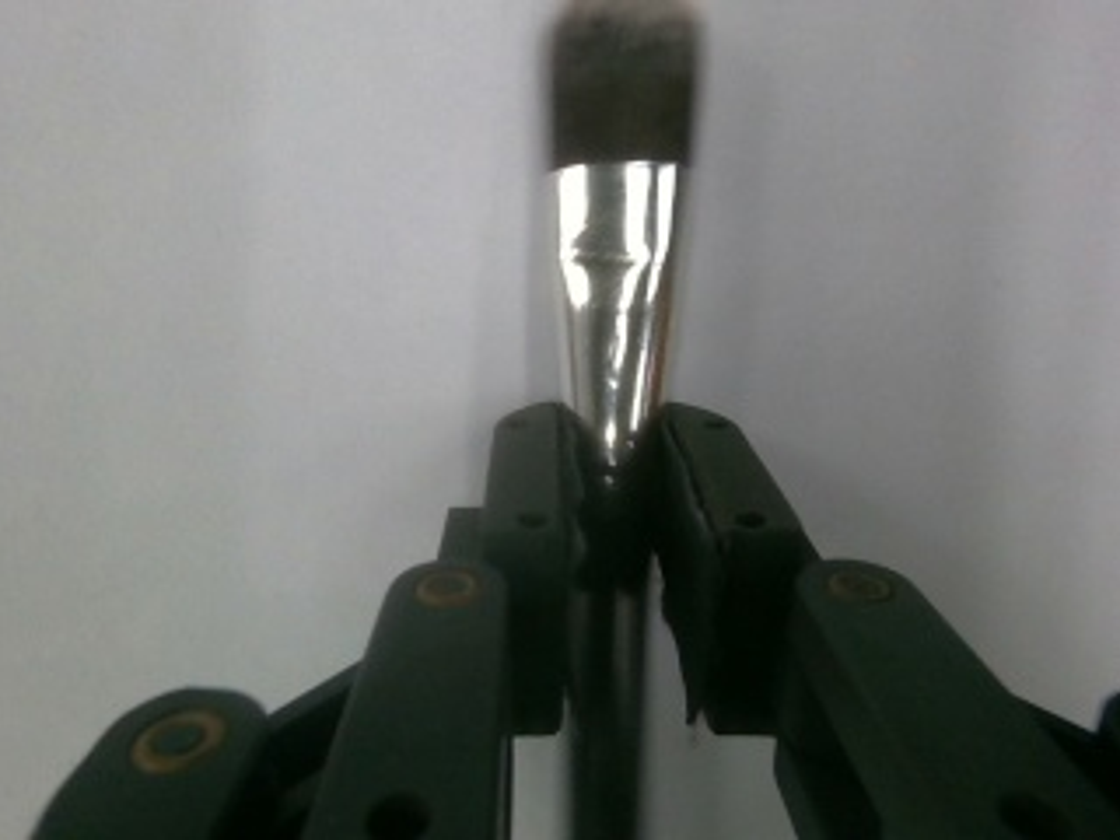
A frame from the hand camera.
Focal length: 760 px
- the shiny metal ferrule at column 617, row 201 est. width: 0.013 meters.
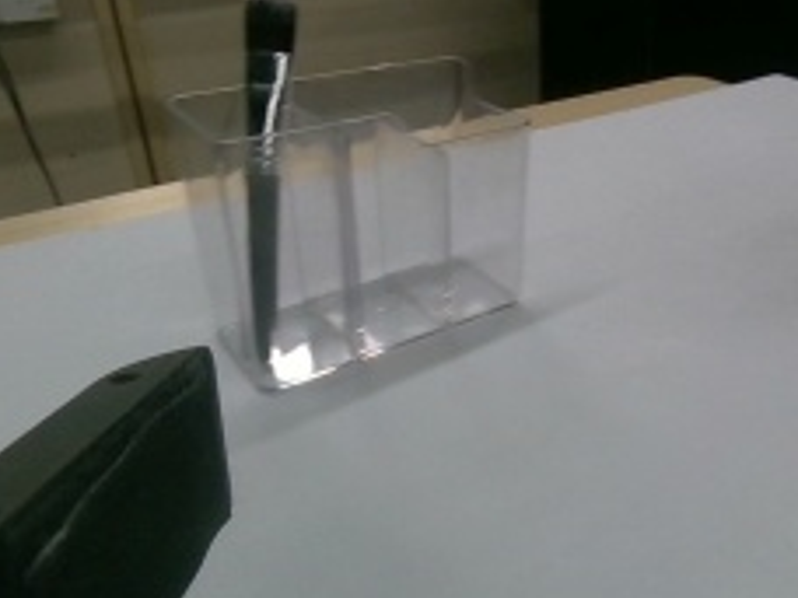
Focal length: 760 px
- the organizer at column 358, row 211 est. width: 0.130 meters.
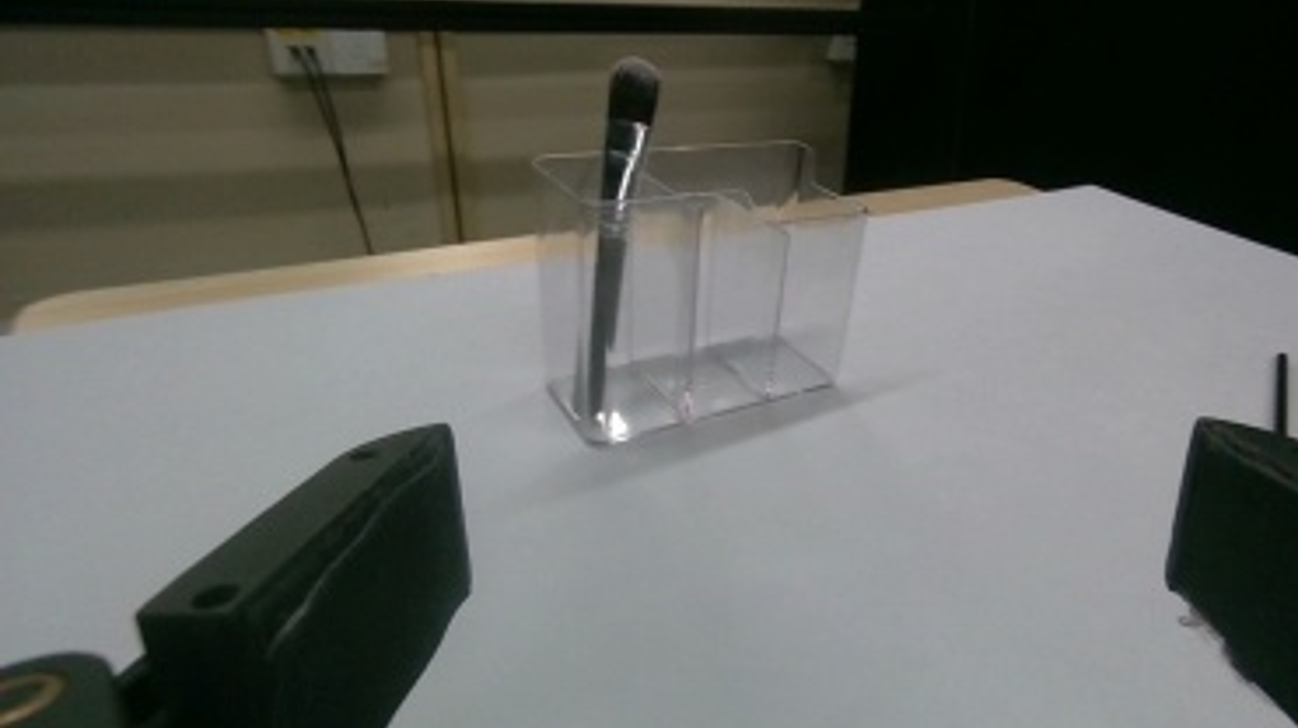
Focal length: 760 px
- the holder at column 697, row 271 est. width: 0.130 meters.
